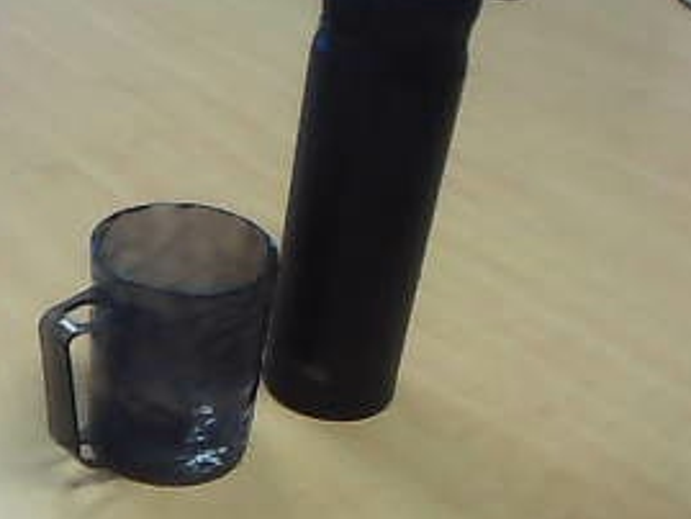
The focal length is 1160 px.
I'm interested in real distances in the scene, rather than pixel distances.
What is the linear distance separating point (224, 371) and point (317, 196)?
0.293ft

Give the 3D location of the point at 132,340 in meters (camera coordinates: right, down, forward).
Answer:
(-0.080, 0.030, 0.434)

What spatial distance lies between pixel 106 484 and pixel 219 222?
0.120 metres

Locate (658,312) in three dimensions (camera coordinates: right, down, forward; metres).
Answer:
(0.173, 0.031, 0.680)

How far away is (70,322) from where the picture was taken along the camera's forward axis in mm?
443

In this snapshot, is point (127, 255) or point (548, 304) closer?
point (127, 255)

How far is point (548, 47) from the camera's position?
1.066m

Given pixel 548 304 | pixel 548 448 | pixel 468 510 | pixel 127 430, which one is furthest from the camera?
pixel 548 304

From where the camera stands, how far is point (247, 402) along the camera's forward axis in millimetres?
489

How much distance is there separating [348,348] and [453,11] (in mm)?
153

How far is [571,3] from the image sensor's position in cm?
118.6

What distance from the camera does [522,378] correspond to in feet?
1.961

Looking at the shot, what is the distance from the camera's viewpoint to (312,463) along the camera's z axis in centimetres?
51.1

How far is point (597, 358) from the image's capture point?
24.67 inches

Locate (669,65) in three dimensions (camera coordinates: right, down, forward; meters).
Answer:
(0.272, -0.162, 1.066)

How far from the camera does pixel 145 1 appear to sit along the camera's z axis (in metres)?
1.033

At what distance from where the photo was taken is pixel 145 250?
0.495 meters

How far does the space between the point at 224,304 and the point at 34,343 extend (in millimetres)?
162

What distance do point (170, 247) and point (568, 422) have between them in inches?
8.32

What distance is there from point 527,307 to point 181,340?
27.7 cm

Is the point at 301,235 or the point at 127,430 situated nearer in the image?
the point at 127,430

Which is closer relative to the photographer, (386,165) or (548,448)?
(386,165)

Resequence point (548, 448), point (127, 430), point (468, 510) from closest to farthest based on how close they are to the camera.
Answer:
point (127, 430) < point (468, 510) < point (548, 448)
